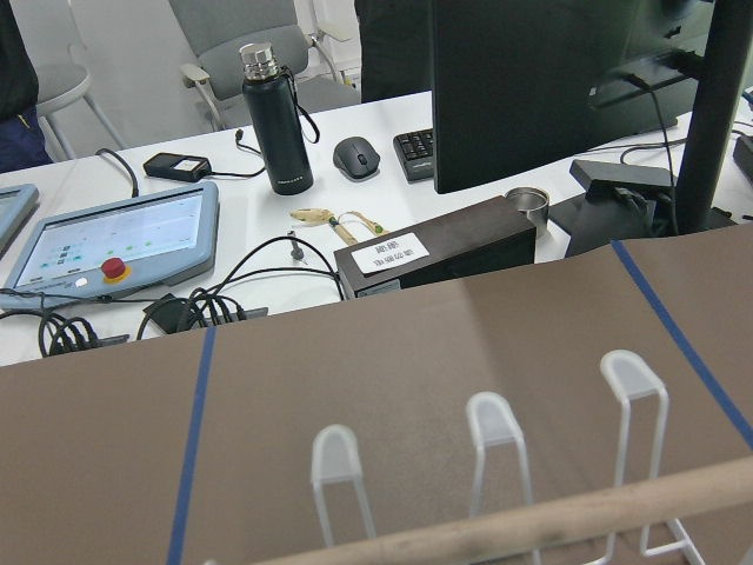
<question>In this photo, which edge of the cup faces toward the bottle @ [267, 88]: right or left?
Options: right | left</question>
<answer>left</answer>
<question>Which side of the image centre has room free of the cup, right or left?
Options: right | left</question>
<answer>left</answer>
